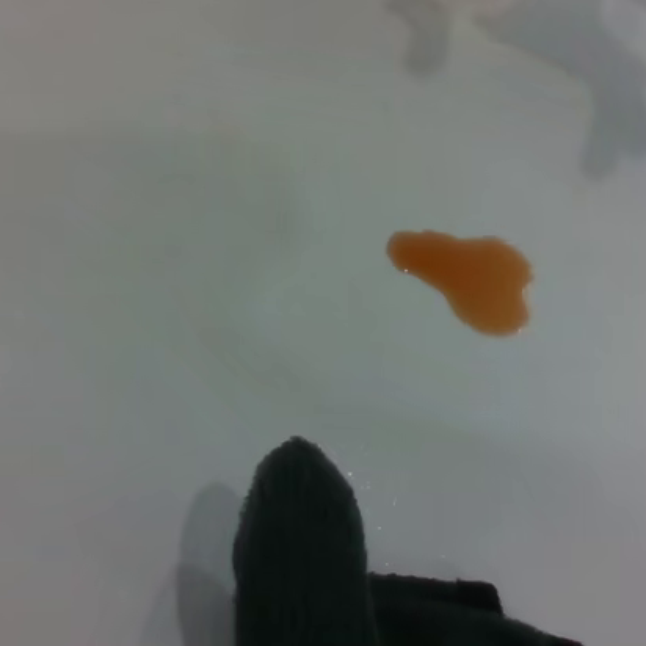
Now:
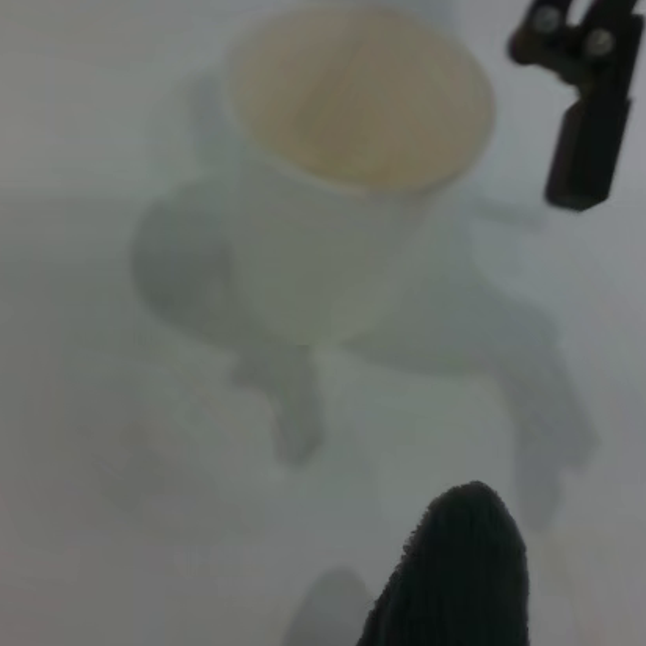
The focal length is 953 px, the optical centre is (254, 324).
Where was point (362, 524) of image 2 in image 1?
[435, 124]
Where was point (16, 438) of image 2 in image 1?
out of view
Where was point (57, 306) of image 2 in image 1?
out of view
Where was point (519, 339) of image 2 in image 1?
[604, 74]
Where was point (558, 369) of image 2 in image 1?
[627, 104]
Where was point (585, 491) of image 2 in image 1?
[615, 178]
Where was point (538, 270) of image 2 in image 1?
[637, 42]
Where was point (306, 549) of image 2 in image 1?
[387, 120]
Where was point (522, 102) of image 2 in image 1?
out of view
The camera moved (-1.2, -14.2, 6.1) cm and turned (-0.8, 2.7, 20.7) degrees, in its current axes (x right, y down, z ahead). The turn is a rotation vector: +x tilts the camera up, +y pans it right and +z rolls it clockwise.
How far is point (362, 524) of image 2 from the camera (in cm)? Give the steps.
Match in image 1: (435, 124)
Lens distortion: small
Without the rotation = (435, 124) rotated by (0.8, -2.7, -20.7) degrees = (306, 69)
Parallax in y = 69 - 524 = -455 px
Pixels from centre = 69 - 324 = -255 px
Depth = (focal length × move down - pixels from centre × move ahead) / parallax = (953 × (-14.2) - (-255) × 6.1) / (-455) = (-13532.6 - (-1555.5)) / (-455) = -11977.1 / (-455) = 26.3 cm
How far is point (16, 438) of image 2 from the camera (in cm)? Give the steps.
Match in image 1: out of view, so can't triangulate
Depth by eye ≈ 26.6 cm
